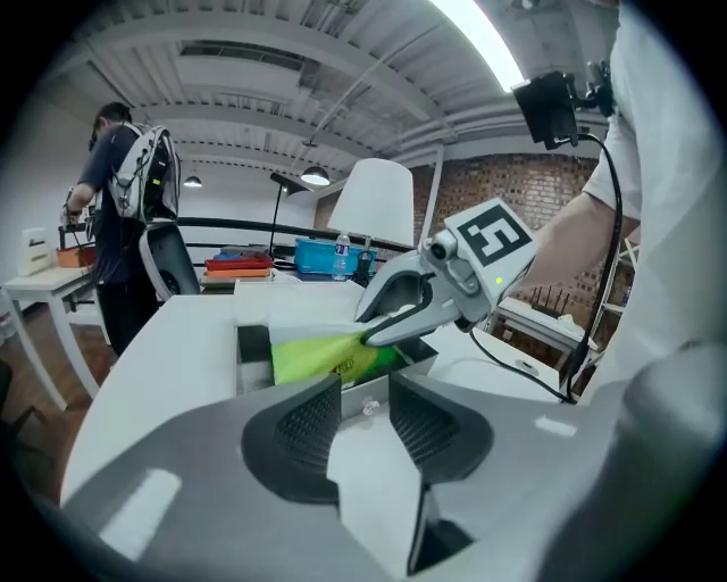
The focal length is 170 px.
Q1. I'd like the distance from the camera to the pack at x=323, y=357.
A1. 6.1 in

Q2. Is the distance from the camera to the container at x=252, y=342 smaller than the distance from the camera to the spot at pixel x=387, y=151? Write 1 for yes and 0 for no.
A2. 1

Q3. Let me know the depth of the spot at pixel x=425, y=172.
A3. 91.1 in

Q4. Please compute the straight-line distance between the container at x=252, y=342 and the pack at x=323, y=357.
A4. 4.3 in

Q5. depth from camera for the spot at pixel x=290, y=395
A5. 3.1 in

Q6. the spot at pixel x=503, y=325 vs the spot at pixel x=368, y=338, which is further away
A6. the spot at pixel x=503, y=325

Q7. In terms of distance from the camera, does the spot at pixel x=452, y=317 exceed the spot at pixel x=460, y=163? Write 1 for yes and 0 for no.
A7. 0

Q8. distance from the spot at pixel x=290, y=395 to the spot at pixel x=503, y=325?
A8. 83.7 in

